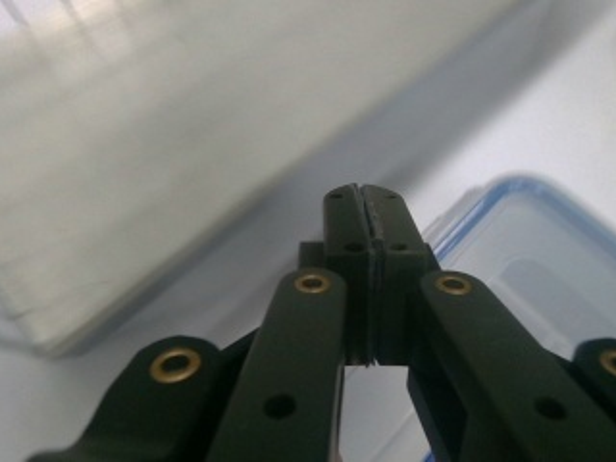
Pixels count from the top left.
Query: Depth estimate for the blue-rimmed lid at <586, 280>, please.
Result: Approximately 19.2 cm.
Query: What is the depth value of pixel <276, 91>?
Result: Approximately 21.1 cm.
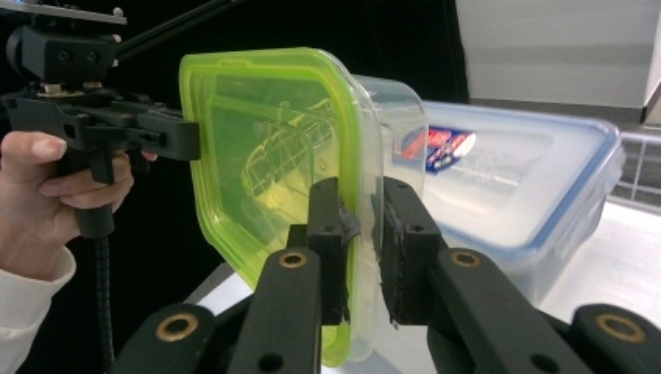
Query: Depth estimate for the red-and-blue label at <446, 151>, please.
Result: Approximately 23.4 cm.
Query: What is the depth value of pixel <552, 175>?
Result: Approximately 18.7 cm.
